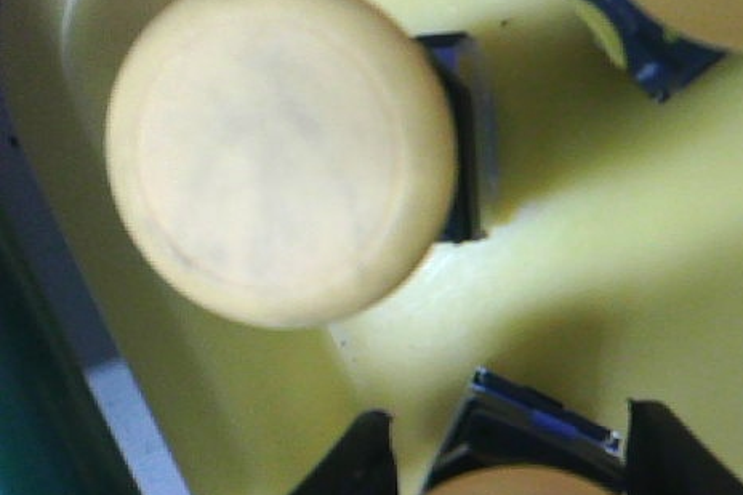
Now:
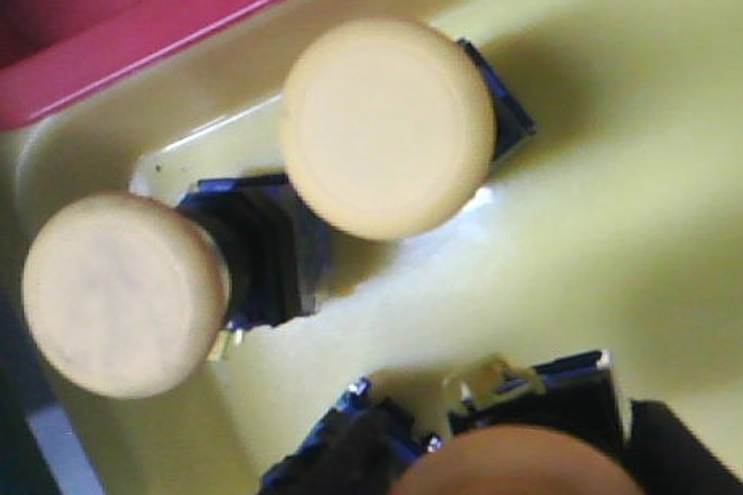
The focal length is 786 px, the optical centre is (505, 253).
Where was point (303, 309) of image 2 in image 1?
[480, 227]
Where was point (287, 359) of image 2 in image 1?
[427, 308]
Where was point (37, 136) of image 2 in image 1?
out of view
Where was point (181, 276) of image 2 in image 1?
[396, 113]
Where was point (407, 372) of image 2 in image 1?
[596, 327]
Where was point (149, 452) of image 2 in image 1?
[251, 432]
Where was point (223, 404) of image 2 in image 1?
[338, 369]
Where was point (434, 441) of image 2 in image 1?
hidden
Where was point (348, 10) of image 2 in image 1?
out of view
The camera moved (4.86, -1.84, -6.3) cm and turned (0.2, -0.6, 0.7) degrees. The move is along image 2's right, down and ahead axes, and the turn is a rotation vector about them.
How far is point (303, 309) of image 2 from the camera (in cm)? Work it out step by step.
Same point in image 1: (480, 227)
Lens distortion: small
Without the rotation = (480, 227) rotated by (-0.2, 0.6, -0.7) degrees = (488, 230)
Shift in x = 488 - 303 = 185 px
Pixels from centre = 488 - 505 = -17 px
Depth = (focal length · move right - pixels from centre · move ahead) / shift = (786 · 4.86 - (-17) · (-6.3)) / 185 = (3819.96 - 107.1) / 185 = 3712.86 / 185 = 20.1 cm
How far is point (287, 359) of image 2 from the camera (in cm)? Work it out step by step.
Same point in image 1: (427, 308)
Lens distortion: small
Without the rotation = (427, 308) rotated by (-0.2, 0.6, -0.7) degrees = (436, 312)
Shift in x = 436 - 287 = 149 px
Pixels from centre = 436 - 505 = -69 px
Depth = (focal length · move right - pixels from centre · move ahead) / shift = (786 · 4.86 - (-69) · (-6.3)) / 149 = (3819.96 - 434.7) / 149 = 3385.26 / 149 = 22.7 cm
